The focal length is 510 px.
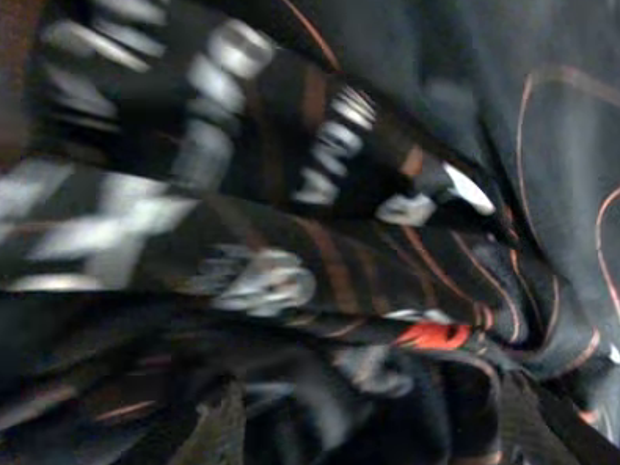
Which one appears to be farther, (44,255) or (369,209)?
(369,209)

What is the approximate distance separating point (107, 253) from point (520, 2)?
4.17 inches

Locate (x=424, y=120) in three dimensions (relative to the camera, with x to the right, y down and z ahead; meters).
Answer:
(0.028, -0.027, 0.121)

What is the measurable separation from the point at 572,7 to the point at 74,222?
12.0 cm

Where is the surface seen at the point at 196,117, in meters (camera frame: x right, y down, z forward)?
(-0.024, -0.025, 0.112)

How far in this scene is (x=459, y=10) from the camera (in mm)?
116

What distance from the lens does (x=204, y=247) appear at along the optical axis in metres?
0.092

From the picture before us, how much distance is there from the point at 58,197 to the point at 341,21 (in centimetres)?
7.2

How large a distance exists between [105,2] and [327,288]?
0.242 feet

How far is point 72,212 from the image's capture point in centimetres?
9.1

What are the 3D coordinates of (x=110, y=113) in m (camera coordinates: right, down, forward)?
(-0.041, -0.025, 0.111)

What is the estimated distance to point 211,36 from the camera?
0.108 m

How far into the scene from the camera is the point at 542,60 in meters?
0.118

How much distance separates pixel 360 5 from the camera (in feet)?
0.388

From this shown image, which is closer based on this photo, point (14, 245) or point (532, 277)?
point (14, 245)

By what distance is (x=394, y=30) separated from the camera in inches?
4.69

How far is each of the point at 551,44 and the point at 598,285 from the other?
0.061 m

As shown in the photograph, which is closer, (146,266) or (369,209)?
(146,266)

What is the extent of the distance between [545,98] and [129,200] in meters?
0.096

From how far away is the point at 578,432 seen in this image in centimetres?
6.6

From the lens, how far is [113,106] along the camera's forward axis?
0.111m
